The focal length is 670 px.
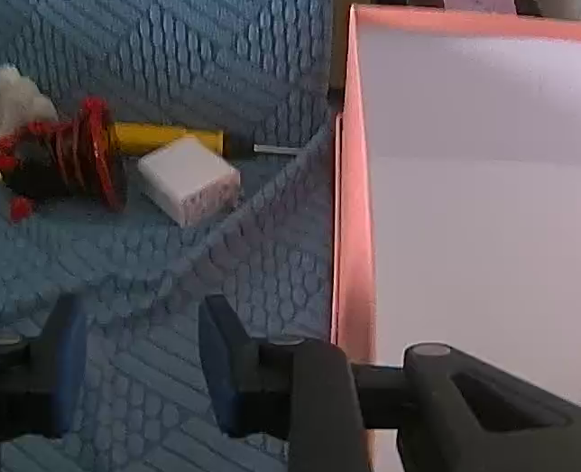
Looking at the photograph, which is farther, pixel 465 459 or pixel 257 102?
pixel 257 102

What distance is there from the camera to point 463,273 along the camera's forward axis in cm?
39.7

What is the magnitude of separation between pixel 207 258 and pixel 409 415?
31.2cm

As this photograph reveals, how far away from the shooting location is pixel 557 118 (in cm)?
42.5

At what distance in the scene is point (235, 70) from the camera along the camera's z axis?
438 mm

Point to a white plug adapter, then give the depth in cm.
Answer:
(189, 181), 41.6 cm

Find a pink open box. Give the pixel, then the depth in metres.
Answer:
(536, 180), 0.442 metres

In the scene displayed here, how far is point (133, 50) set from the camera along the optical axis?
1.415 ft

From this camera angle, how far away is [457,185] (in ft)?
1.44

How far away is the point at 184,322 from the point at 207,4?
0.20 m

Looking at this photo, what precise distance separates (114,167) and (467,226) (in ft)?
0.76

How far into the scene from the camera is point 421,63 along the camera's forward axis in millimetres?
407

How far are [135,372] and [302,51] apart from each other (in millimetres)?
230

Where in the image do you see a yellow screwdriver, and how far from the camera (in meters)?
[170,136], 0.448 meters

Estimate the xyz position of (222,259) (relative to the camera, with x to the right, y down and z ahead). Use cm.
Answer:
(-4.0, 1.4, 39.9)

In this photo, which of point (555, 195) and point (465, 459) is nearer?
point (465, 459)

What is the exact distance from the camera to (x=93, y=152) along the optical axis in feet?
1.31

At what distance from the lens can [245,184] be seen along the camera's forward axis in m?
0.46

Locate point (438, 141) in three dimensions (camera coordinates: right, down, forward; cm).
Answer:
(10.0, -6.1, 43.8)
